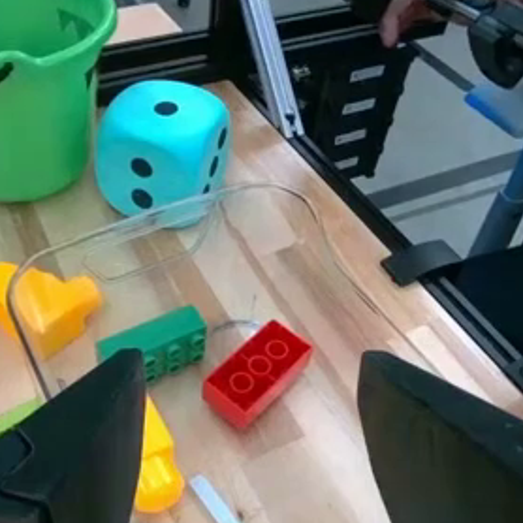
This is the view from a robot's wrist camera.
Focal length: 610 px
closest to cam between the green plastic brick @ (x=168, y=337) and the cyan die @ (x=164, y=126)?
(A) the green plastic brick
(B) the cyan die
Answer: A
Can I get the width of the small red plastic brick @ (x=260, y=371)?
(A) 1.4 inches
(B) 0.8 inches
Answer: A
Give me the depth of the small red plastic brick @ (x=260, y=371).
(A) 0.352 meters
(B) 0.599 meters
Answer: A
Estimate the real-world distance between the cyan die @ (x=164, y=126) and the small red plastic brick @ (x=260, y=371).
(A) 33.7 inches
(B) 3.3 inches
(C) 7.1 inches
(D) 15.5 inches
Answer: C
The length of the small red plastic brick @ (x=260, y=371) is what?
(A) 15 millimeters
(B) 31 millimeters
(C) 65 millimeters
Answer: C
